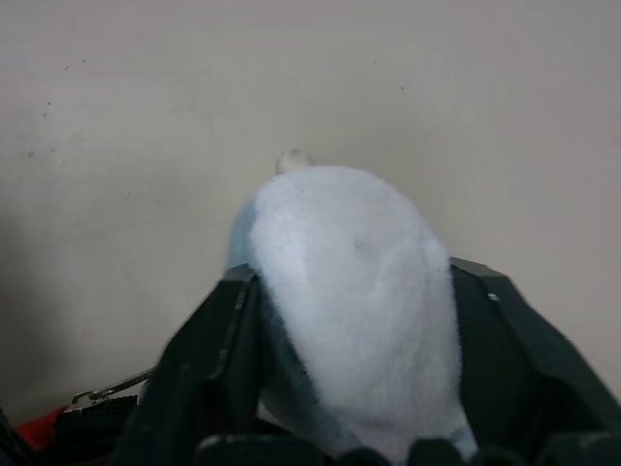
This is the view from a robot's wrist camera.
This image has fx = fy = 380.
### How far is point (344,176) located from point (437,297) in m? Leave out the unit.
0.035

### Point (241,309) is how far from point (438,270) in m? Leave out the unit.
0.045

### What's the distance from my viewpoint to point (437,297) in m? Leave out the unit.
0.082

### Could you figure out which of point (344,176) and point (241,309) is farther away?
point (344,176)

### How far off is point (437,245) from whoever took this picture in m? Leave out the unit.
0.091

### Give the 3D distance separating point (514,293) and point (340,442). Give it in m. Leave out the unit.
0.045

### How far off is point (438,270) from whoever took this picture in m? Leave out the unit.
0.086

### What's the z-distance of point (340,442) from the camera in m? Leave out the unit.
0.073

